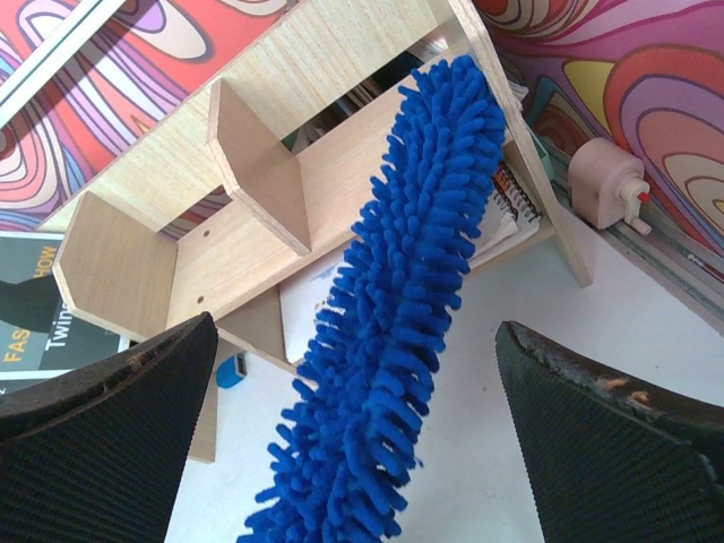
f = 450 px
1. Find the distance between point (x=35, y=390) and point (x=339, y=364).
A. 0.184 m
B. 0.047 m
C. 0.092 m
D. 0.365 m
A.
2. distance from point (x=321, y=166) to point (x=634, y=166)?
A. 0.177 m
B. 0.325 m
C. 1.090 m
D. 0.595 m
B.
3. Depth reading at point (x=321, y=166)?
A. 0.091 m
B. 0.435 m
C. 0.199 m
B.
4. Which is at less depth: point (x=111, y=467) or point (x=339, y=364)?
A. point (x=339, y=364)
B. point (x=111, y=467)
B.
